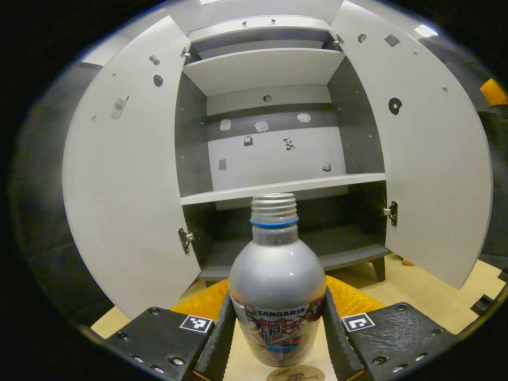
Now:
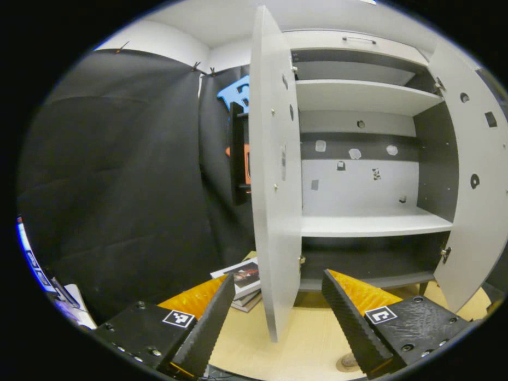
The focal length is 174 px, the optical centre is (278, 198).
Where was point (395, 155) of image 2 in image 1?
[308, 122]
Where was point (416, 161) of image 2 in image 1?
[336, 126]
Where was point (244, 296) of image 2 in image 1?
hidden
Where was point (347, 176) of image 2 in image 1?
[256, 150]
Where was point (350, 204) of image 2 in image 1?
[264, 180]
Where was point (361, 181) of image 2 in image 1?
[272, 154]
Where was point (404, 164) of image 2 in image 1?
[321, 130]
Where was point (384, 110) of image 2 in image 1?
[292, 81]
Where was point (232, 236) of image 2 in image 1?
hidden
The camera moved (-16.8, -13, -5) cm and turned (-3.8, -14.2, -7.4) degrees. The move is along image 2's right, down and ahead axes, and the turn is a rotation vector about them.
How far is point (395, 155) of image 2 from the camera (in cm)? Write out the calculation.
In image 1: (308, 122)
Lens distortion: too large to triangulate
Depth ≈ 54.7 cm
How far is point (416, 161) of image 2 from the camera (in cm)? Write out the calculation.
In image 1: (336, 126)
Lens distortion: too large to triangulate
Depth ≈ 52.6 cm
